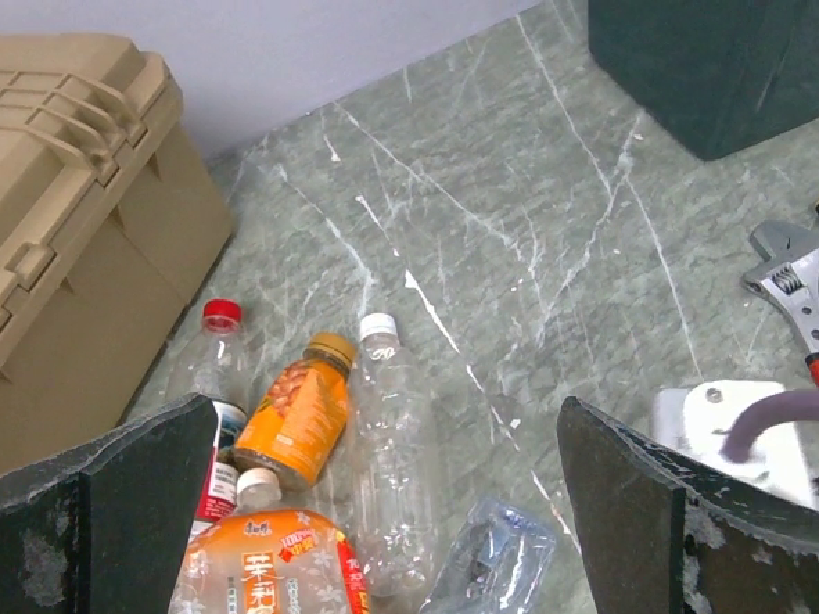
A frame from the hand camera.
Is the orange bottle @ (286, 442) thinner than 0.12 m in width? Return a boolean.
True
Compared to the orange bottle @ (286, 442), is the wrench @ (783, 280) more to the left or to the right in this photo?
right
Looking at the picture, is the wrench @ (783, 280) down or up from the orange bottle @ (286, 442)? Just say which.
up
